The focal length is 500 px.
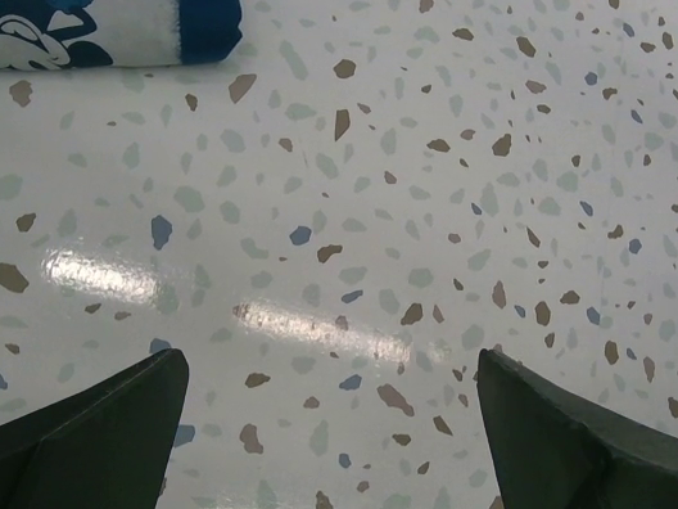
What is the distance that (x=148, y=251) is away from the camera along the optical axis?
0.31 meters

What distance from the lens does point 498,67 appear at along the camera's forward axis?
1.389 feet

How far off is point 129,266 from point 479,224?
9.81 inches

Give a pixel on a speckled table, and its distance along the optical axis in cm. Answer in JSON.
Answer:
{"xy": [452, 160], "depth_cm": 38.9}

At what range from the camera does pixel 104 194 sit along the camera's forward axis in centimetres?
31.2

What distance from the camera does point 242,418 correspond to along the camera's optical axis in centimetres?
30.3

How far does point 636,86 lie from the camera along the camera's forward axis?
0.47 m

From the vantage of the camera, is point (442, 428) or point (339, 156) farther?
point (339, 156)

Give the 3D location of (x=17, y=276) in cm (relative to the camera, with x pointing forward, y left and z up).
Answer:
(28.8, 18.3, -1.3)

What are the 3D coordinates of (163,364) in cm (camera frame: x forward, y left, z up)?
(13.1, 4.6, -2.9)

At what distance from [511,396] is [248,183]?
0.849 ft

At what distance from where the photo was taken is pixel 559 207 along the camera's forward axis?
1.340 ft

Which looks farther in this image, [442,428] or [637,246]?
[637,246]

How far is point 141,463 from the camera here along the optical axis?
0.12 meters

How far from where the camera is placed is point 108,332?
0.966 feet

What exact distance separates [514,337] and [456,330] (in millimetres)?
49

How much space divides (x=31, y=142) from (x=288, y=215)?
159mm

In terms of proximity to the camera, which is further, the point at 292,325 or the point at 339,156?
the point at 339,156
